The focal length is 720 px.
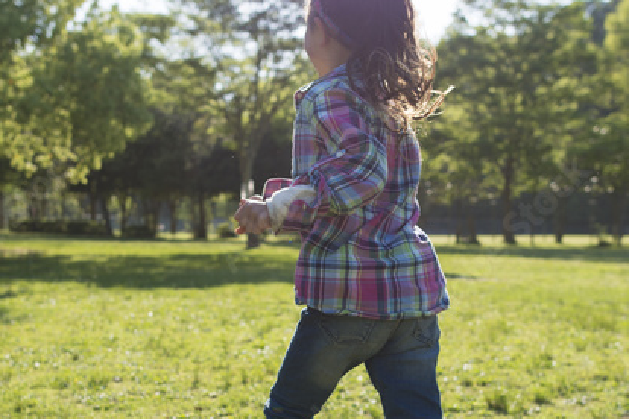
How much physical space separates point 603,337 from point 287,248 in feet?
74.8

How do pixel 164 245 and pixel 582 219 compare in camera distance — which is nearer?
pixel 164 245

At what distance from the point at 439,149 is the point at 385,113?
39614 millimetres

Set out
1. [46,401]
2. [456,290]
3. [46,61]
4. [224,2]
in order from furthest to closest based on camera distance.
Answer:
[224,2], [46,61], [456,290], [46,401]

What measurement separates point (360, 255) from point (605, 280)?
17.4 meters

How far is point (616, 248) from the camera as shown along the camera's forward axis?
41.0m

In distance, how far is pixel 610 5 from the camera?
3186 inches

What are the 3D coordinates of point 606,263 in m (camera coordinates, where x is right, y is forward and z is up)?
(9.26, 26.84, -1.83)

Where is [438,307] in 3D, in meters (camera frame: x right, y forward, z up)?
(0.42, 2.78, -0.36)

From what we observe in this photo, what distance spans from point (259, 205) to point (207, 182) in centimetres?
4883

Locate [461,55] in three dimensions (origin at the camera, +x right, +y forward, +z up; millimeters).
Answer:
(7351, 41739, 8233)

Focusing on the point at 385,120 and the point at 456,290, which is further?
the point at 456,290

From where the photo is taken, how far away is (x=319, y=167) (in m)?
2.45

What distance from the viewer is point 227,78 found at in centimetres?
3525

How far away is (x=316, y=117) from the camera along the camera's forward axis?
256 cm

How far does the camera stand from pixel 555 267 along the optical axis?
22960mm

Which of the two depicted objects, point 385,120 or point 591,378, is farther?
point 591,378

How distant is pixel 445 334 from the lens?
9.03 metres

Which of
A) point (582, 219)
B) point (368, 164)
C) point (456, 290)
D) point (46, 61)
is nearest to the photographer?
point (368, 164)

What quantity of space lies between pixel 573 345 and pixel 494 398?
10.3 ft

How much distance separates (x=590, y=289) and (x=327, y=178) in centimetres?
1441

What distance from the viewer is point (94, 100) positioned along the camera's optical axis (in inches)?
739

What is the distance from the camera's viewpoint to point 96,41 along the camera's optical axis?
1919 centimetres
